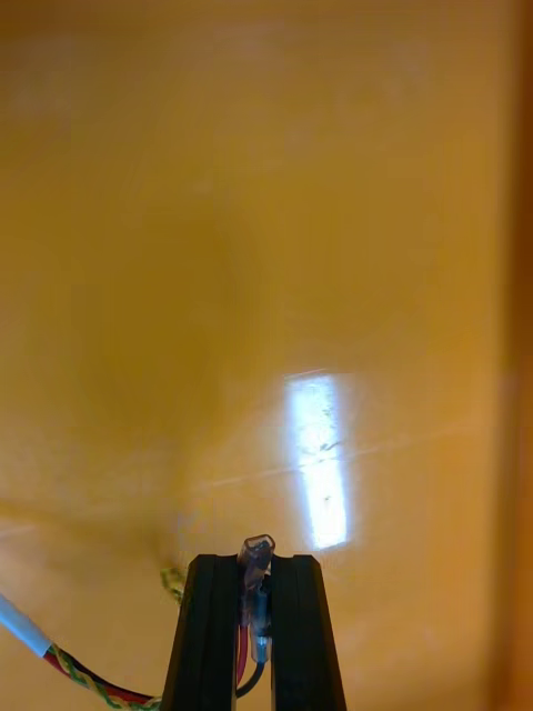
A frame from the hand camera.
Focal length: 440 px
(1) Distance of the spot at pixel (410, 586) from the lens?
[A] 33 cm
[B] 17 cm
Solution: B
(2) How far is the spot at pixel (130, 498) located from the spot at pixel (410, 82)?
[A] 14 cm
[B] 32 cm
[C] 21 cm
Solution: A
(3) Of the spot at pixel (130, 498) and the spot at pixel (410, 82), which has the smaller depth?
[A] the spot at pixel (410, 82)
[B] the spot at pixel (130, 498)
Solution: A
(4) Work out whether the spot at pixel (124, 24) or the spot at pixel (436, 157) is the more distant one.
[A] the spot at pixel (124, 24)
[B] the spot at pixel (436, 157)
Solution: B
(5) Distance, the spot at pixel (43, 510) to the spot at pixel (124, 24)?
[A] 6 cm
[B] 13 cm
[C] 3 cm
Solution: B
